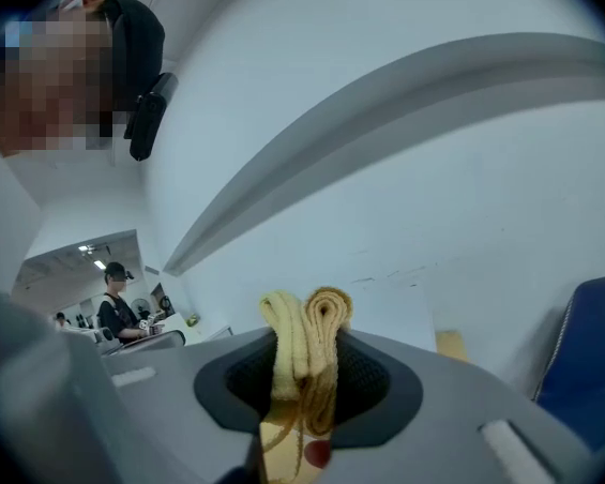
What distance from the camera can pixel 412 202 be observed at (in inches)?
15.82

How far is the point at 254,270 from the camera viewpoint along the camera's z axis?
85.1 centimetres

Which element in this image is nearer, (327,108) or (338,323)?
(338,323)

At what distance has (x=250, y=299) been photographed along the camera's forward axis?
0.94 m

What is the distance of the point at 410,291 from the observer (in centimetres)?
44.0

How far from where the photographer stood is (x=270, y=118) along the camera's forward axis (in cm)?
42.2

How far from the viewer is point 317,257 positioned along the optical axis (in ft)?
2.01

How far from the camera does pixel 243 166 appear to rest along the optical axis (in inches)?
20.52

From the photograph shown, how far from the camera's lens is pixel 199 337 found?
45.01 inches

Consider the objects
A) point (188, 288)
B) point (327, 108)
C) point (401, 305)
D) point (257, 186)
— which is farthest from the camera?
point (188, 288)

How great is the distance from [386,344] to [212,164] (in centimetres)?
80.3

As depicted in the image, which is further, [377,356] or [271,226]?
[271,226]

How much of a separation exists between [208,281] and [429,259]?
59.05 inches

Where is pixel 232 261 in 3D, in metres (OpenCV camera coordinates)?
(-0.434, 0.120, 0.963)

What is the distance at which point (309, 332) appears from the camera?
0.282 ft

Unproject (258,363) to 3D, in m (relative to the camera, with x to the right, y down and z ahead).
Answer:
(-0.023, 0.061, 0.068)

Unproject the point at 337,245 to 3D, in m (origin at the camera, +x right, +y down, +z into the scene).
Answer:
(0.124, 0.013, 0.558)

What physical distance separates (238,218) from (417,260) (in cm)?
84.2

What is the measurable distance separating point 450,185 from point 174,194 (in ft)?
4.80

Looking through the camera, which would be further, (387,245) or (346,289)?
(346,289)

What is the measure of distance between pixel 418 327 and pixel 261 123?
0.85 m

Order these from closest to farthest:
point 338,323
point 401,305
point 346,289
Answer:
1. point 338,323
2. point 401,305
3. point 346,289

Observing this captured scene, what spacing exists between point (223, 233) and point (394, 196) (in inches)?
37.23
